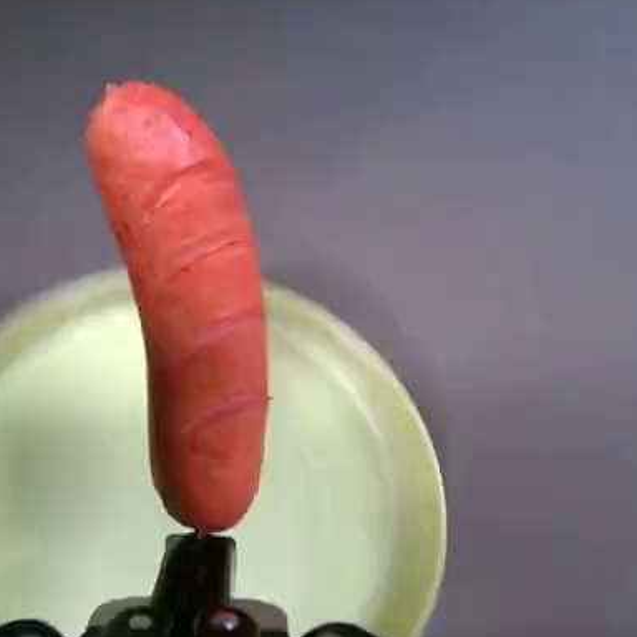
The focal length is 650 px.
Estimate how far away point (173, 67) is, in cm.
21.0
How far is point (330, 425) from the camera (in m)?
0.229
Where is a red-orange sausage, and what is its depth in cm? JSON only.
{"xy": [170, 186], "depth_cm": 11.6}
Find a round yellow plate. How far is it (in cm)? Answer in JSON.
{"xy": [32, 518], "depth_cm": 23.0}
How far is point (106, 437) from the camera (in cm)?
22.7
